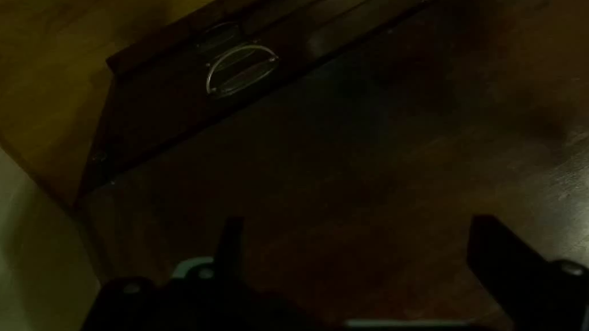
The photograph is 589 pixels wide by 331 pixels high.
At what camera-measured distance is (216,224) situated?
0.47m

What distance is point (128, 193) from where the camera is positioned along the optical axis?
1.655 feet

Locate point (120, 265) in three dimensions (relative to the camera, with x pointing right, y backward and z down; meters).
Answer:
(-0.198, -0.467, 0.114)

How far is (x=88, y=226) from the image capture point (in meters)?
0.50

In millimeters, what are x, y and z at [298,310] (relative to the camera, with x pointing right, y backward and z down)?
(1, -90, 32)

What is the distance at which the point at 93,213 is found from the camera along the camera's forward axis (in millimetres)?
502

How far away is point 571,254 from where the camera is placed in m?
0.37

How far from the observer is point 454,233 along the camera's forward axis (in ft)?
1.32

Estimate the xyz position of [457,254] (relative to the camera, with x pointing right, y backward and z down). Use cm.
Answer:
(15.2, -39.3, 8.3)

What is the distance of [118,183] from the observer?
20.11 inches

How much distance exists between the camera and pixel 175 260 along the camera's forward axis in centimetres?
45.7

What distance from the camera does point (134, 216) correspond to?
49.0 cm
